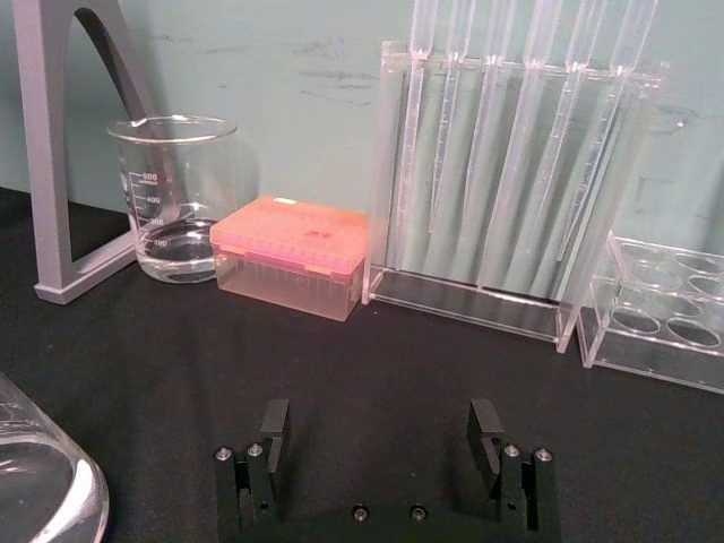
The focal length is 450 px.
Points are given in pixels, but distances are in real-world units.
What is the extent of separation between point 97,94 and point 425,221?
1.124ft

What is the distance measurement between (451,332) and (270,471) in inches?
8.65

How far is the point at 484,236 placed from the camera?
0.372 m

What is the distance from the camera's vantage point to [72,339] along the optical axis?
29.8 centimetres

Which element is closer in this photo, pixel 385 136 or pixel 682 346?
pixel 682 346

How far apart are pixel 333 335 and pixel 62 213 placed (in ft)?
0.698

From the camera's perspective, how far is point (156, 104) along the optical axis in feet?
1.352

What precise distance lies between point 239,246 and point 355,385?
0.456 ft

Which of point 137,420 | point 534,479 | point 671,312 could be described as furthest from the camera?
point 671,312

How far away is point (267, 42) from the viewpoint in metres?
0.355

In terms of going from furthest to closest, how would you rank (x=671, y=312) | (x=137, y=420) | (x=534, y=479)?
(x=671, y=312) → (x=137, y=420) → (x=534, y=479)

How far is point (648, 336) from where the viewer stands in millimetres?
295

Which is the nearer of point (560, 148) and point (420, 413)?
point (420, 413)

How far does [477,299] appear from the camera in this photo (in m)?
0.371

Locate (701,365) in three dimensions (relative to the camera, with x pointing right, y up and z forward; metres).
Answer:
(0.225, -0.062, 0.290)

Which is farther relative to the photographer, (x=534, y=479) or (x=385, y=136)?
(x=385, y=136)

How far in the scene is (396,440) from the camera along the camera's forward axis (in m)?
0.242

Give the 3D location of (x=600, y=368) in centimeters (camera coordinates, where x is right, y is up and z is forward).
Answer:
(16.4, -6.6, 30.2)

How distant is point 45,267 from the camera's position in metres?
0.325

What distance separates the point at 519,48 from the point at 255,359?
274 mm

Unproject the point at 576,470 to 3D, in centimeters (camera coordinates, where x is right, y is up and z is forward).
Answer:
(11.4, -10.4, 23.1)

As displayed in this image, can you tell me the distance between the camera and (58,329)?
30.7cm

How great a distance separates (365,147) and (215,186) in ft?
0.410
